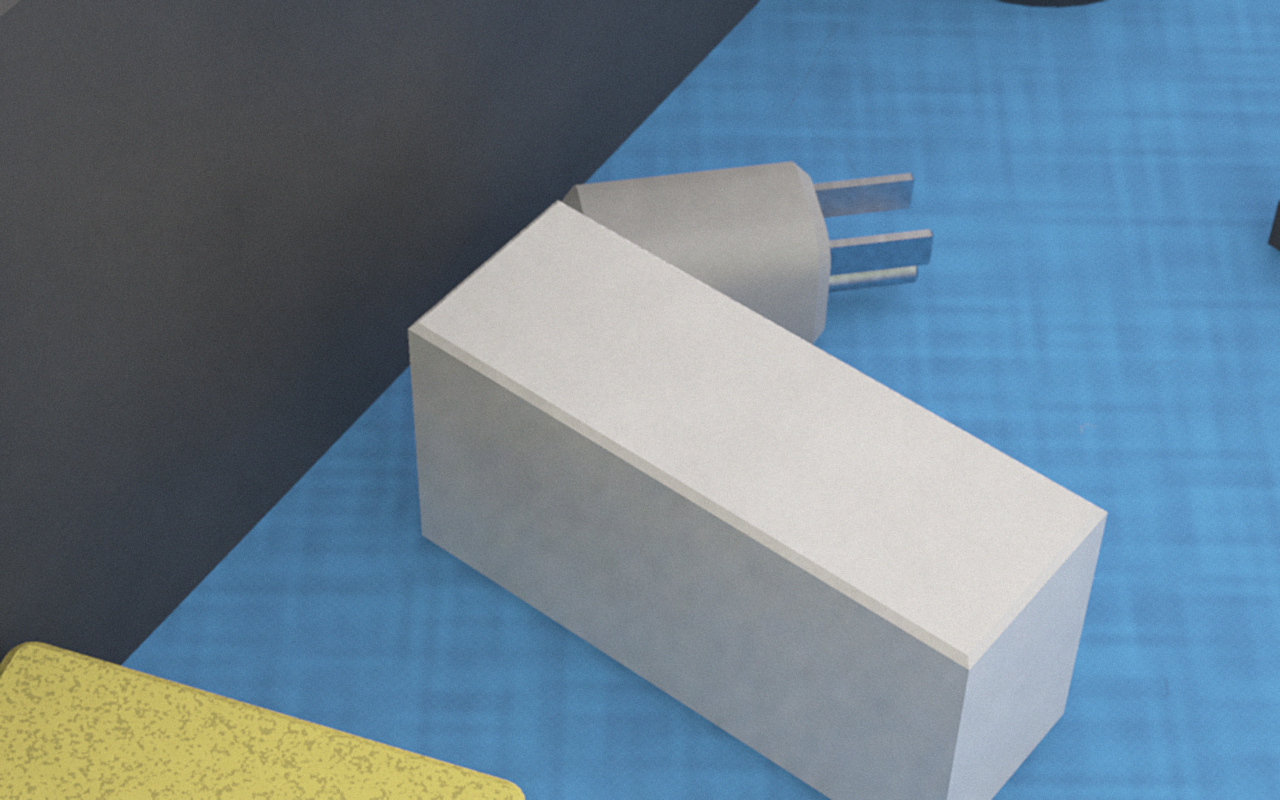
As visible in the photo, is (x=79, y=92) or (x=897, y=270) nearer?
(x=79, y=92)

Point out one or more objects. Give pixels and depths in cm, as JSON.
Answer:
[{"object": "block", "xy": [748, 518], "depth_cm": 36.1}]

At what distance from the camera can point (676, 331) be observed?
15.07 inches

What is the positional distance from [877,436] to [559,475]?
0.145 feet

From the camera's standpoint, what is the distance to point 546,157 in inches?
17.81

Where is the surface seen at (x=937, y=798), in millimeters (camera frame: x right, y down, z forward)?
(39, 53, 369)

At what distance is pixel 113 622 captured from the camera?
39.4 cm

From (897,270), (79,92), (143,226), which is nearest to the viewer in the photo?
(79,92)

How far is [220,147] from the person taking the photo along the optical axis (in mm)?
365

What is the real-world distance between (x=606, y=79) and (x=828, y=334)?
5.6 cm

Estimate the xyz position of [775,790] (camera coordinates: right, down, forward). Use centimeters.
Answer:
(1.9, 5.4, 38.9)

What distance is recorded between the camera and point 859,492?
1.194ft

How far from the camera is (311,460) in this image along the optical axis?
42.6 cm

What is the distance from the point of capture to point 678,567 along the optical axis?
376 mm

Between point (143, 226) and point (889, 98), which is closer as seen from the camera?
point (143, 226)

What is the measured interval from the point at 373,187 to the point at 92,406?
6.1 cm

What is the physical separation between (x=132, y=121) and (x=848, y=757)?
0.416 feet

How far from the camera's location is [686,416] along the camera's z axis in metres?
0.372
